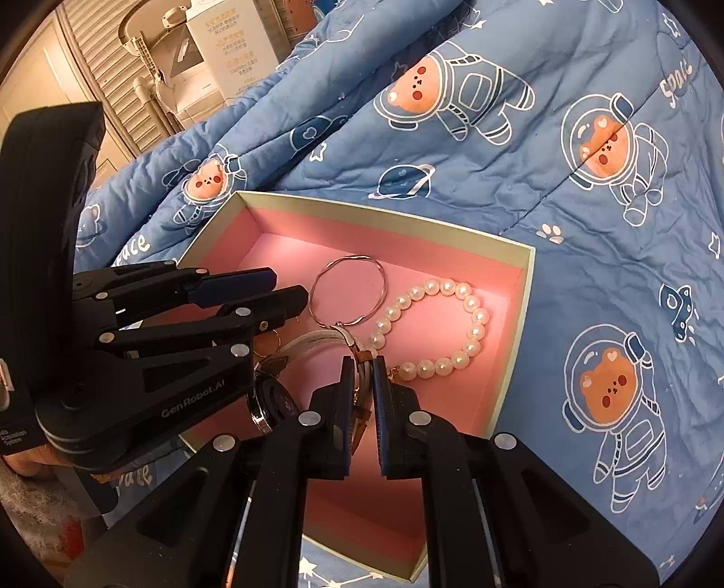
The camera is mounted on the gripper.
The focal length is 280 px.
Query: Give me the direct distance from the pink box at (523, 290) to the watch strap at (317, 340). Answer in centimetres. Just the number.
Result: 11.2
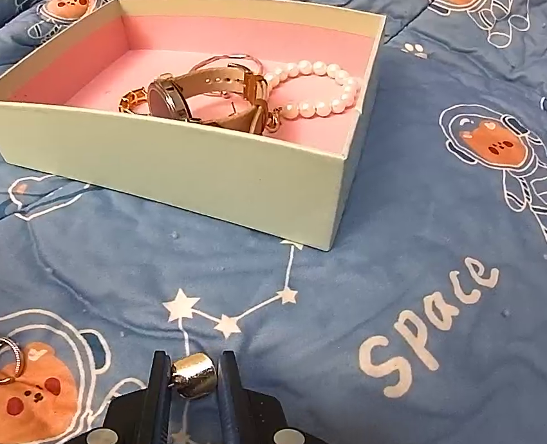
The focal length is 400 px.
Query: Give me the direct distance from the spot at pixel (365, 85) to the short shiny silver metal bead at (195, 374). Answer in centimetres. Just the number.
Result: 12.7
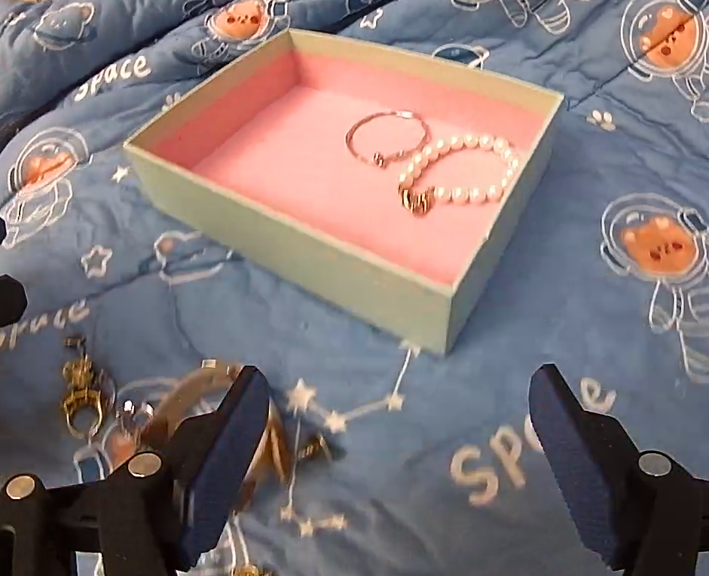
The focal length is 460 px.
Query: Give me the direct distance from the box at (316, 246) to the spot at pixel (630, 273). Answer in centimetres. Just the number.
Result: 15.3
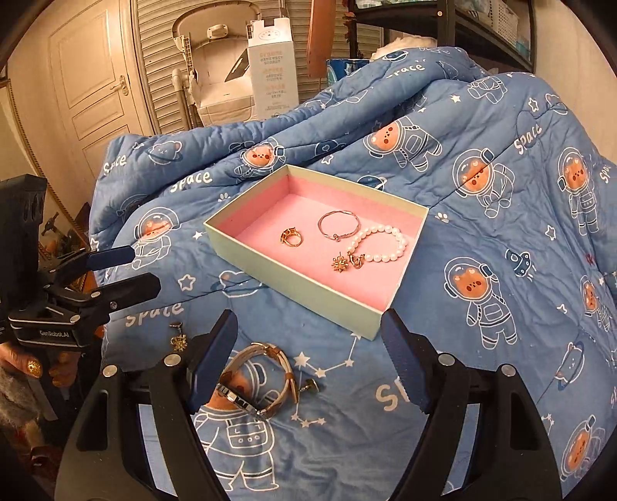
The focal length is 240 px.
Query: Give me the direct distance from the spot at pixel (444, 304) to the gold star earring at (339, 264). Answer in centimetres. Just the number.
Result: 11.7
